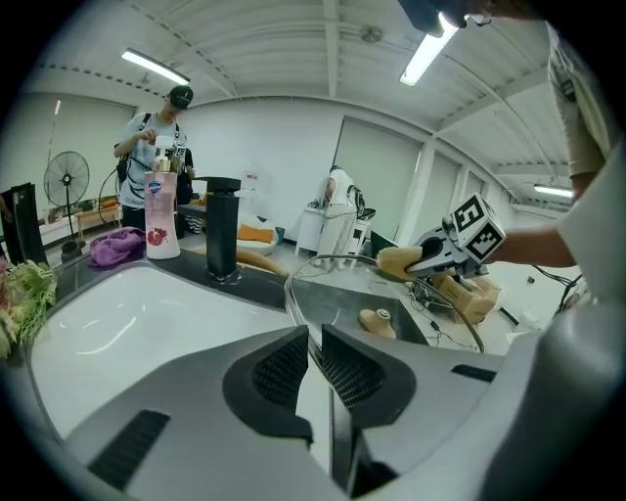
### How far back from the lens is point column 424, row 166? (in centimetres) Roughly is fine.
I'd estimate 217 centimetres.

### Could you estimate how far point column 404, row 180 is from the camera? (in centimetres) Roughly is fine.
That's 246 centimetres.

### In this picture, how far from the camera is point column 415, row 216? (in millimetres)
That's 2502 millimetres.

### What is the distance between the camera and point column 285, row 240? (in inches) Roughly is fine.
Roughly 115 inches.

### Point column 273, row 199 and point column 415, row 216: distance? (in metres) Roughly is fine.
Estimated: 2.76 metres.

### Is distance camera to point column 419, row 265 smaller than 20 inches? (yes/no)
yes

